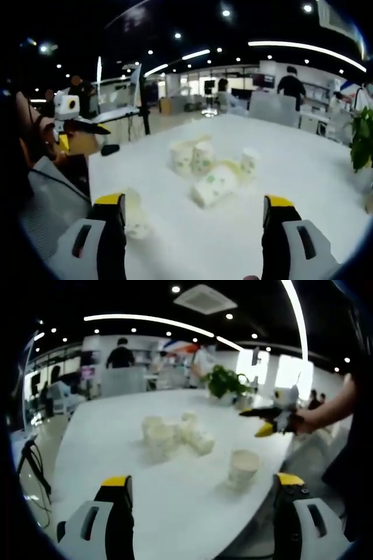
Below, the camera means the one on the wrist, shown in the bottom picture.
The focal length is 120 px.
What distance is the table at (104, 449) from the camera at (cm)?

It's 31.3 centimetres away.

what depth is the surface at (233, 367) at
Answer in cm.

Close to 566.5 centimetres.

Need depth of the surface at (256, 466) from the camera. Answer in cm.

22.2 centimetres, roughly.

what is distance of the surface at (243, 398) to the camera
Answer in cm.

The depth is 87.7 centimetres.

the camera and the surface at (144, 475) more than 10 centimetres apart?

Yes

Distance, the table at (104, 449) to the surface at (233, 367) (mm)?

About 6406 millimetres, straight-line.

